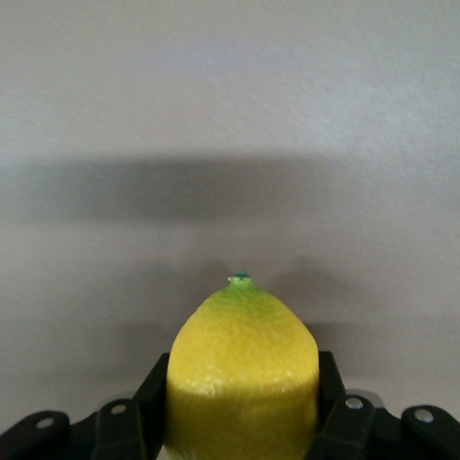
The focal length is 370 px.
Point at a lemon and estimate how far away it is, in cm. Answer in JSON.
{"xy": [242, 369], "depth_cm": 11.5}
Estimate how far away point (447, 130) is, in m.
0.156
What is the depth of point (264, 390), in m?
0.113
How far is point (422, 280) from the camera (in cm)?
16.9
